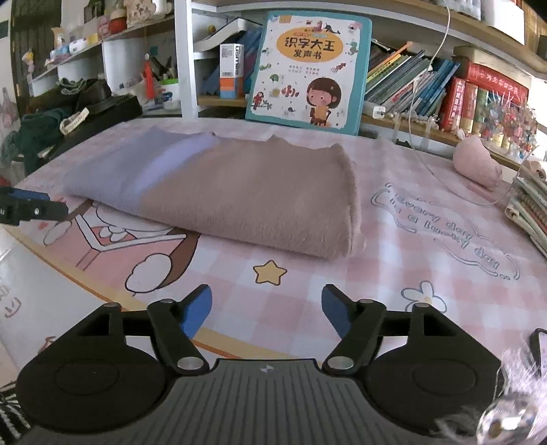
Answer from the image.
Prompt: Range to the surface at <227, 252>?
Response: ~0.211 m

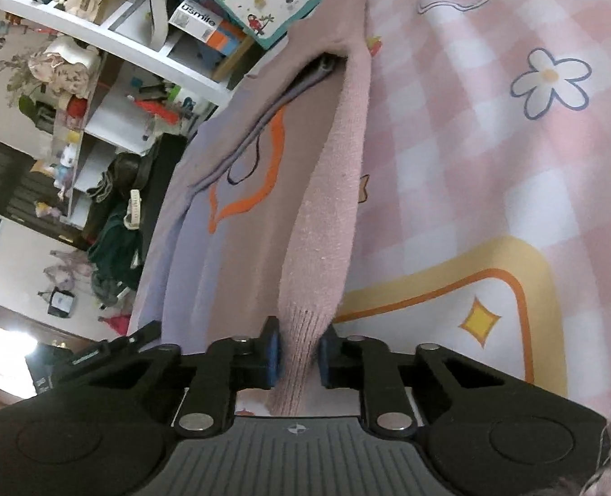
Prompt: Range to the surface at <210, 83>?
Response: ~0.606 m

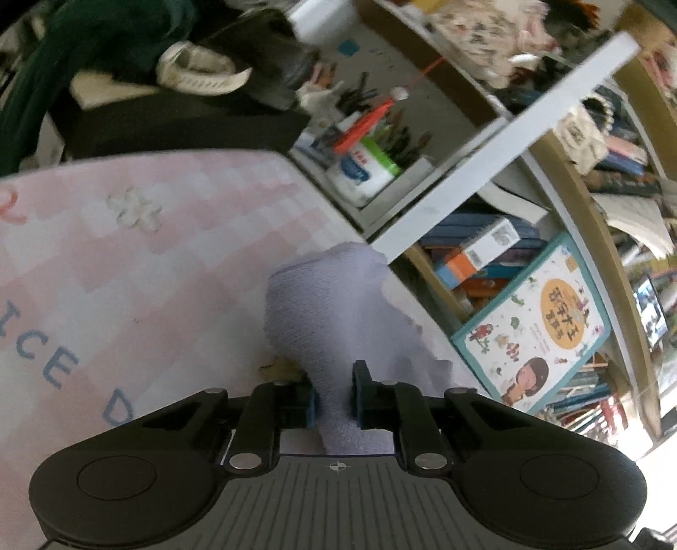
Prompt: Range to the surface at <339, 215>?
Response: ~0.437 m

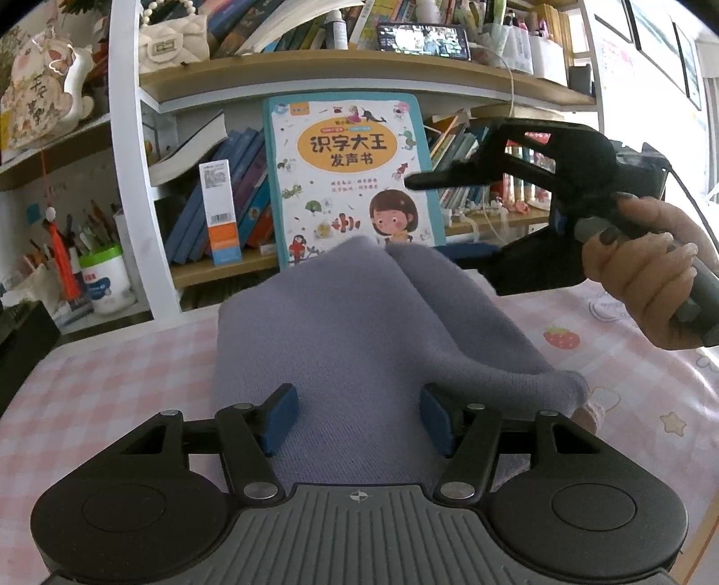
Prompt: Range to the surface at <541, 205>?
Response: ~0.648 m

